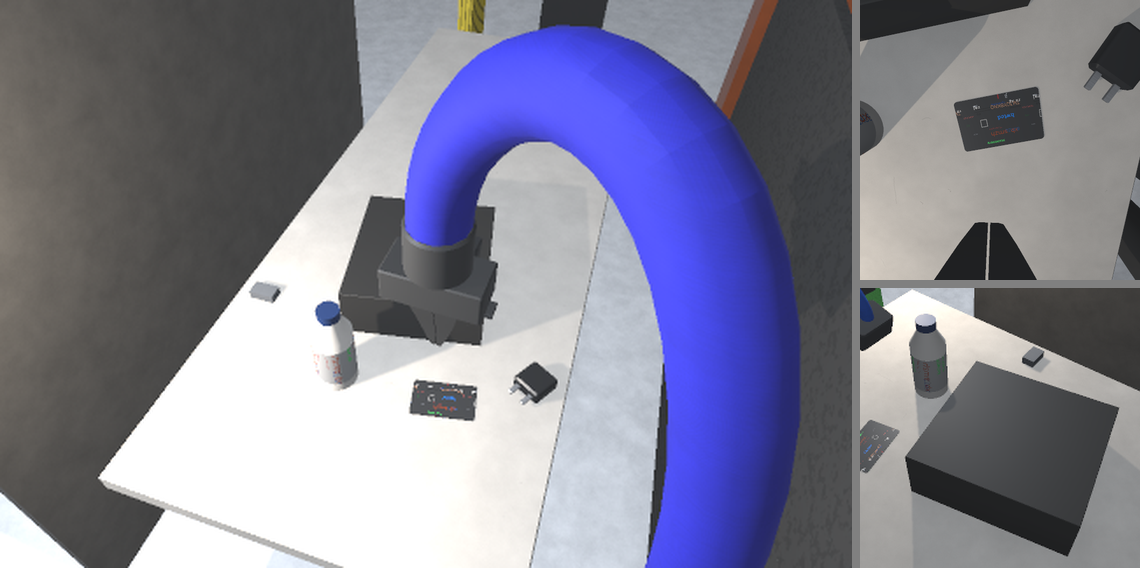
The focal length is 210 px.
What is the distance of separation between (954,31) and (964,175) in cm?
14.8

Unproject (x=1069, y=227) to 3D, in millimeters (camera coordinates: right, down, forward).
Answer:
(85, 106, 262)

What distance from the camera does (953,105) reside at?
8.42 inches

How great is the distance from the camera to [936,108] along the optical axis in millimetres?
215

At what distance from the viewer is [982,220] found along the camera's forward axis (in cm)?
25.7

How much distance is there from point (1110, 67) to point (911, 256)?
31.4cm

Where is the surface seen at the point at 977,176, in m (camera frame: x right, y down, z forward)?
(-0.026, 0.041, 0.239)

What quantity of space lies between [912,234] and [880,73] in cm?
19.2

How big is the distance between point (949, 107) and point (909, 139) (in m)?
0.057

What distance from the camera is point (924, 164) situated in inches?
9.18

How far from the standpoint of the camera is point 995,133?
8.78 inches

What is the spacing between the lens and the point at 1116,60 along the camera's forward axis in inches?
7.27

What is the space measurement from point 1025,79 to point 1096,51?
70 mm

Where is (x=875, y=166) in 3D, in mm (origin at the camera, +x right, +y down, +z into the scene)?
(-141, 29, 233)

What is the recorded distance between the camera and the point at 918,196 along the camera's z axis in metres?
0.245

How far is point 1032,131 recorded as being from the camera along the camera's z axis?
8.78 inches

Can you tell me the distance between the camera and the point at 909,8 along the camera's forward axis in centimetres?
13.8
